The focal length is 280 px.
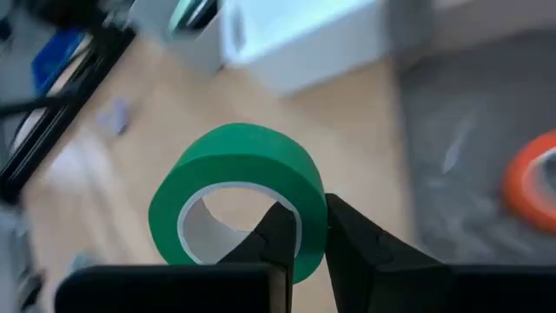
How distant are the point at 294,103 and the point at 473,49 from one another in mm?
173

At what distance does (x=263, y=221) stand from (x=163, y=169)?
1.112 ft

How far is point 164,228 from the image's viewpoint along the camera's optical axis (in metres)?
0.093

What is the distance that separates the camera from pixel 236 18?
306 millimetres

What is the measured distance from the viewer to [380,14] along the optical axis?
22.0cm

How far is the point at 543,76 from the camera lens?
21.7 centimetres

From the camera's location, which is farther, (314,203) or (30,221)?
(30,221)

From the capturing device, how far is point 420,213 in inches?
8.97

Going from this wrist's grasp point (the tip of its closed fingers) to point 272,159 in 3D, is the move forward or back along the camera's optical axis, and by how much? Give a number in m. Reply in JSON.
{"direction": "back", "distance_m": 0.025}

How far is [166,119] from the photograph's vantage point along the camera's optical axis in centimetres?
41.1

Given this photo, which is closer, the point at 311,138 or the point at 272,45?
the point at 272,45

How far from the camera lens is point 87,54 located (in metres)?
0.543

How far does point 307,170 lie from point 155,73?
44.9 centimetres

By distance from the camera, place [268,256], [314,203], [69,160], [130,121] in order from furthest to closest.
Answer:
[69,160] > [130,121] > [314,203] > [268,256]

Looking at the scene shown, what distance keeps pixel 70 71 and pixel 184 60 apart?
0.364 metres

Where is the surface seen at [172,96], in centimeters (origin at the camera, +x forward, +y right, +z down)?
(42.1, -16.2, -9.3)

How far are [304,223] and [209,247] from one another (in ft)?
0.130

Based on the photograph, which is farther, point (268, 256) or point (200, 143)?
point (200, 143)

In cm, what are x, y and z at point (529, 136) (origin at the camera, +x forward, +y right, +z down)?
(21.0, 18.8, -1.7)

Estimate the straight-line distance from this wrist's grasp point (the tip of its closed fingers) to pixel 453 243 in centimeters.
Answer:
16.5

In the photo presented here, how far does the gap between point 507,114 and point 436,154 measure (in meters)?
0.060

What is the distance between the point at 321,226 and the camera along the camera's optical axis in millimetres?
90

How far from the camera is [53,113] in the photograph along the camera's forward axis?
541mm

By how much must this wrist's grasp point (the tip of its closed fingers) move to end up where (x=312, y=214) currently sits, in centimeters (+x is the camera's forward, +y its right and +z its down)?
(-2.1, 0.0, -0.1)

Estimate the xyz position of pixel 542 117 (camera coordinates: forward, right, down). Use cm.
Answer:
(20.9, 19.7, -3.0)

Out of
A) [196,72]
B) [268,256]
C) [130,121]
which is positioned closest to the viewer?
[268,256]

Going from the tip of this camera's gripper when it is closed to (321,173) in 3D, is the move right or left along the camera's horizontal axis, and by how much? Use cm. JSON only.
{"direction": "right", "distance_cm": 3.1}
